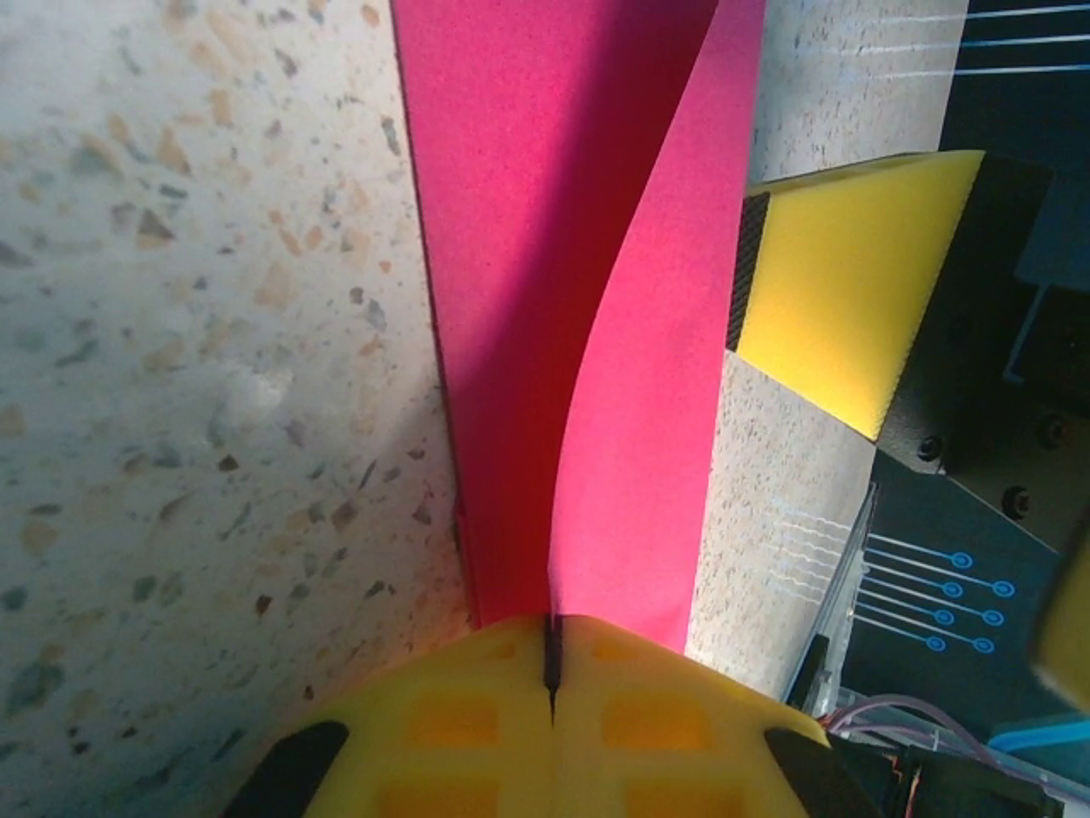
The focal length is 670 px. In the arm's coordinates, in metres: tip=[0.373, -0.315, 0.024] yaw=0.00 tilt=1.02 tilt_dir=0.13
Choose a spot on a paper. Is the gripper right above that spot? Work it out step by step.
Paper: at (581, 166)
Where the gripper would land: (494, 625)
Offset right in the image ≈ 0.017 m
Offset up in the image ≈ 0.064 m
Image right, in the arm's axes = (cos(yaw), sin(yaw)) = (cos(0.00), sin(0.00)) = (1.000, 0.000)
Image up, in the arm's axes = (-sin(yaw), cos(yaw)) = (0.000, 1.000)
Move = offset right · image right + offset up · image up = 0.017 · (1.000, 0.000) + 0.064 · (0.000, 1.000) = (0.017, 0.064) m
Goal = tip + move = (0.373, -0.315) + (0.017, 0.064) = (0.390, -0.251) m
Length of the move = √(0.017² + 0.064²) = 0.066 m
Lined up (within 0.02 m)? 0.066 ≥ 0.02, so no
